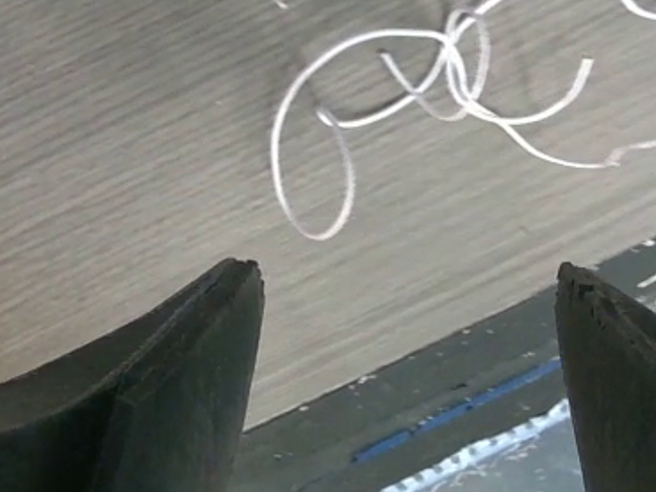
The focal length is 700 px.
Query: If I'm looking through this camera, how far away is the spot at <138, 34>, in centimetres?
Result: 17.3
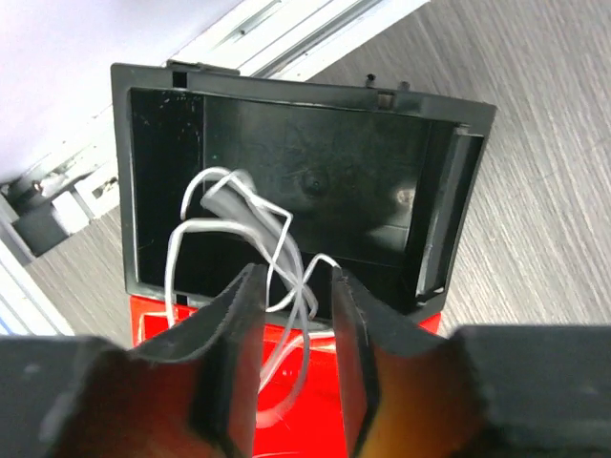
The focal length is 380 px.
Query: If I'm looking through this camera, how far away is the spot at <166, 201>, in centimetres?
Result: 21.8
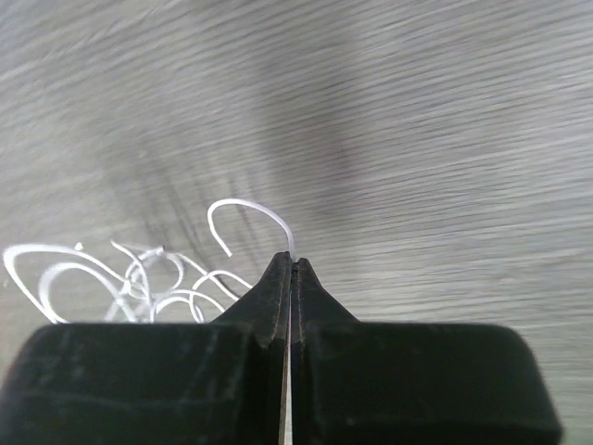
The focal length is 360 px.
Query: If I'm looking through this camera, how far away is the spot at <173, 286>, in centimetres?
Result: 20.6
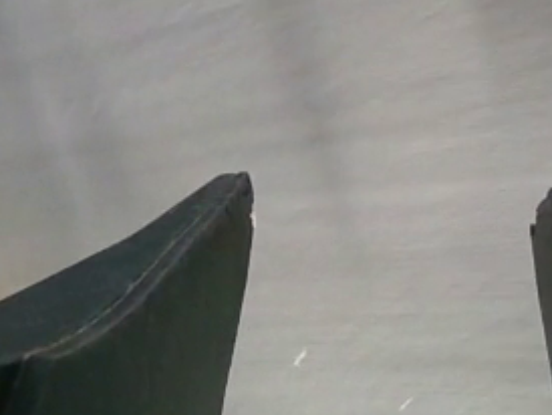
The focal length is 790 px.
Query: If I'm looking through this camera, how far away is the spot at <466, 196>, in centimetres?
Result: 27.3
